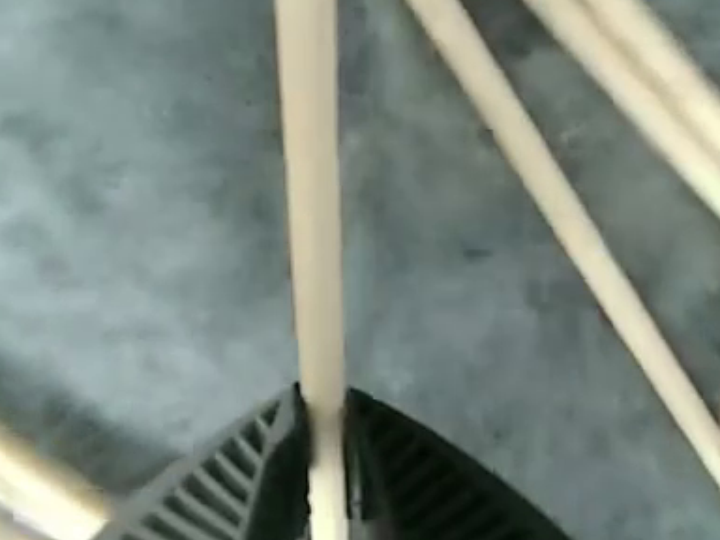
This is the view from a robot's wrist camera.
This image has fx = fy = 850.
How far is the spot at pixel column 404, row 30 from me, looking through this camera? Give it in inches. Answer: 4.6
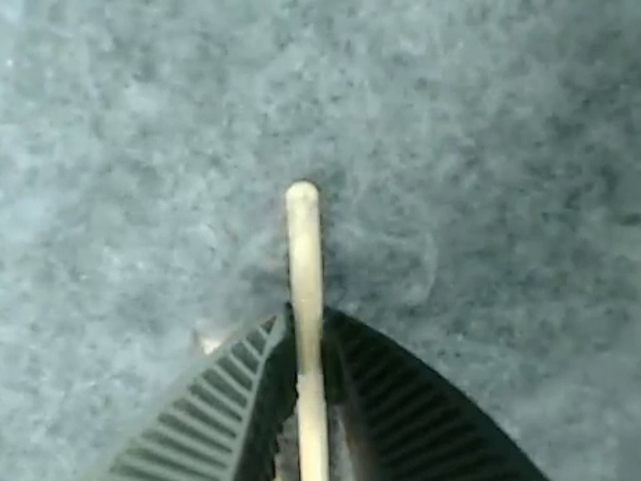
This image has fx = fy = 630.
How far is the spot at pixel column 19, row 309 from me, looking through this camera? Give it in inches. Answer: 5.0
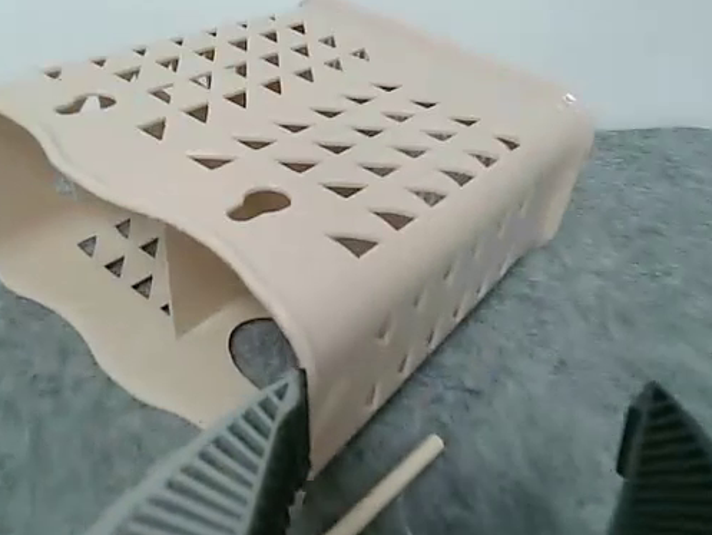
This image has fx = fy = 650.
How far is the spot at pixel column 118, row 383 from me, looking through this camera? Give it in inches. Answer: 7.8
